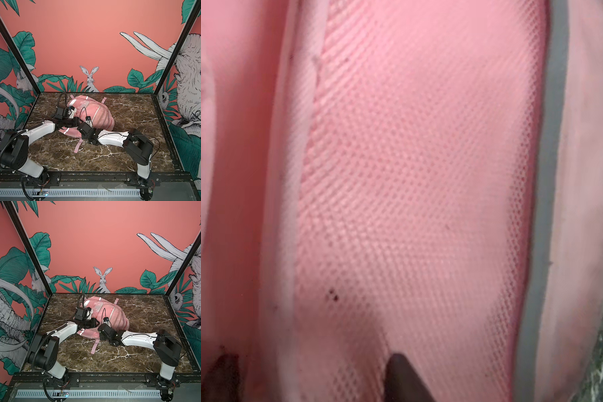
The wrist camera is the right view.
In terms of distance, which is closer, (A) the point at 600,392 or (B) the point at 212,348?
(B) the point at 212,348

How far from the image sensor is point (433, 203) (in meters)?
0.11

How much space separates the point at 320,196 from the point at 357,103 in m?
0.02

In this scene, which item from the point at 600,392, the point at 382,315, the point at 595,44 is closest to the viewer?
the point at 382,315

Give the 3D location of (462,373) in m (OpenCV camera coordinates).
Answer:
(0.015, 0.045, 0.127)

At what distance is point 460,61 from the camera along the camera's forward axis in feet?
0.39

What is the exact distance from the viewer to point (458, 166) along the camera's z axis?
4.77 inches

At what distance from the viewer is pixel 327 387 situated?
0.291 ft

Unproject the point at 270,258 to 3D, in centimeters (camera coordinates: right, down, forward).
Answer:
(-2.8, 1.1, 8.0)

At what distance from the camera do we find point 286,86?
7.9 cm

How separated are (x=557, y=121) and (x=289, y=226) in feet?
0.35

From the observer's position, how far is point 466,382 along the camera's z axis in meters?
0.13

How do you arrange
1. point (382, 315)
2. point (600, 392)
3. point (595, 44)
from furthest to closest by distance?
1. point (600, 392)
2. point (595, 44)
3. point (382, 315)

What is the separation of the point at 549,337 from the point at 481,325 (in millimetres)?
33

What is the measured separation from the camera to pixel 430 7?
108 millimetres

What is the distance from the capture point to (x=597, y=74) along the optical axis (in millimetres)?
170

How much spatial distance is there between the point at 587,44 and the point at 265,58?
0.13 meters

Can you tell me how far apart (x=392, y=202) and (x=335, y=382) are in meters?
0.04

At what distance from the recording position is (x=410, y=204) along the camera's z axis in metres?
0.11

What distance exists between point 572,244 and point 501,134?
0.05 meters

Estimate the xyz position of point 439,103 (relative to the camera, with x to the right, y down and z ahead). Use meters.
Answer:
(0.009, -0.026, 0.113)

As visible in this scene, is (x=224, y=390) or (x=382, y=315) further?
(x=382, y=315)
